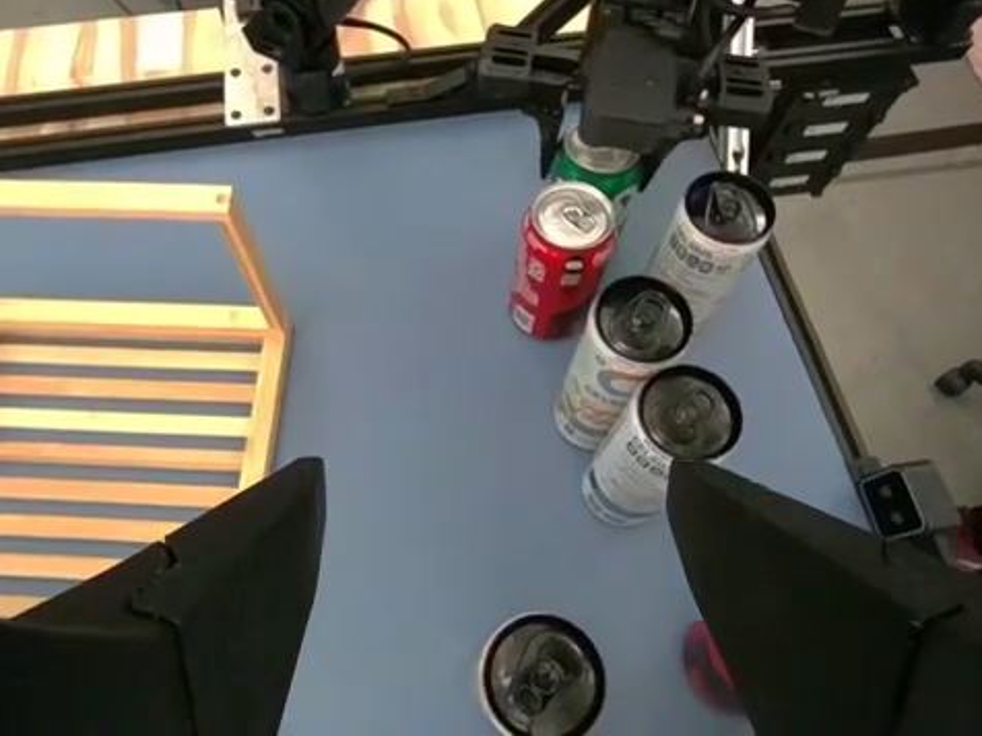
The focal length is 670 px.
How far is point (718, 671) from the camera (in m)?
0.383
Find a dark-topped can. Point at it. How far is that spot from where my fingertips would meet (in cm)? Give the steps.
Where the fingertips would meet: pixel (497, 489), depth: about 11.0 cm
Dark-topped can: pixel (537, 671), depth: about 29.9 cm
Forward = object depth - fingertip depth = 29.9 - 11.0 = 18.9 cm
Right of the fingertips: about 3.6 cm
Down from the fingertips: about 11.5 cm
Distance = sqrt(forward^2 + right^2 + down^2) = sqrt(18.9^2 + 3.6^2 + 11.5^2) = 22.4 cm
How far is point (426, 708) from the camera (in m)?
0.427
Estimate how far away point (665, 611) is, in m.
0.452
